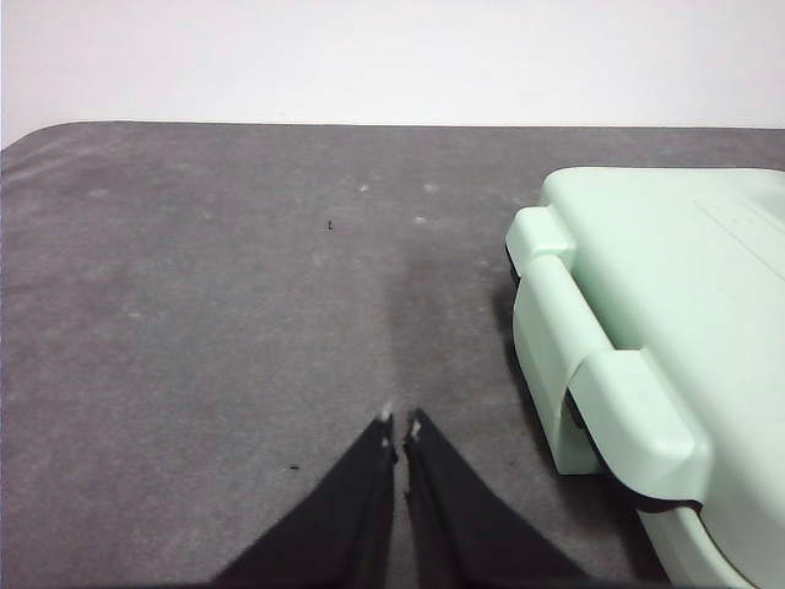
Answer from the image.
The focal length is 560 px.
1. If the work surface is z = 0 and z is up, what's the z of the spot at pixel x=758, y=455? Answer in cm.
8.5
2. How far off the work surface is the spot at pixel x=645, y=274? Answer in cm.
8.7
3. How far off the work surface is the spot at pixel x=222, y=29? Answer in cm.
10.3
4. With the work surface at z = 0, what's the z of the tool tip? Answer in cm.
11.4
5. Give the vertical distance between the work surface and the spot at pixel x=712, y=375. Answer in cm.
8.7
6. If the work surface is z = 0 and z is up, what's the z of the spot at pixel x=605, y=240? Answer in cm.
8.6
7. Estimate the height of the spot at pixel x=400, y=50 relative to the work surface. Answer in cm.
8.5
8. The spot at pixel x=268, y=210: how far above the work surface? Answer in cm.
0.0
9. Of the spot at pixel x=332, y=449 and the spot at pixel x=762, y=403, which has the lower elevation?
spot at pixel x=332, y=449
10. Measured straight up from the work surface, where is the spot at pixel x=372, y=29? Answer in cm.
10.7
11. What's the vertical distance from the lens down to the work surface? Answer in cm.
20.6
